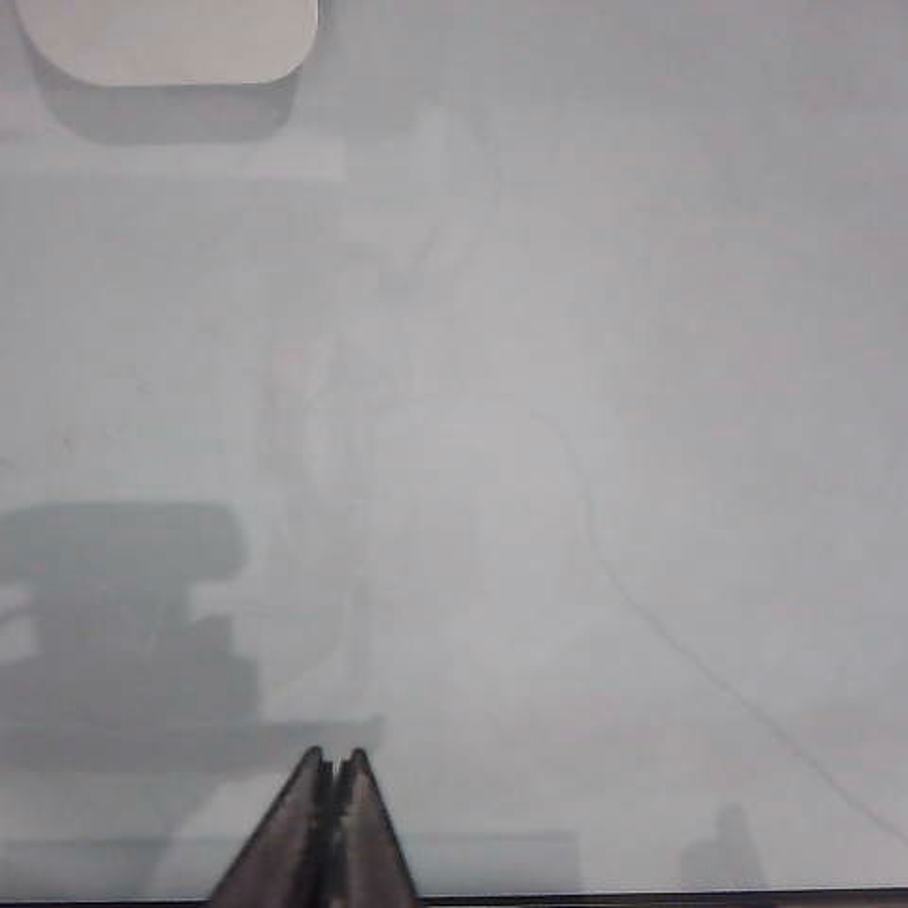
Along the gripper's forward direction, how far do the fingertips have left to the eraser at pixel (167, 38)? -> Along where the gripper points, the separation between its tips and the eraser at pixel (167, 38) is 136 mm.
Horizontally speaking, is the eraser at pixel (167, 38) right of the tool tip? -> No.
